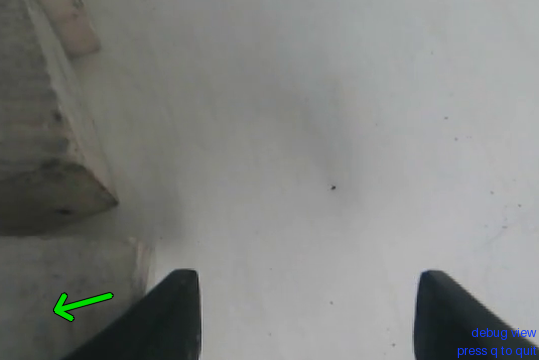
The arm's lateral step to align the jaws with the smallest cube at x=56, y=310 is 1.9 inches left.
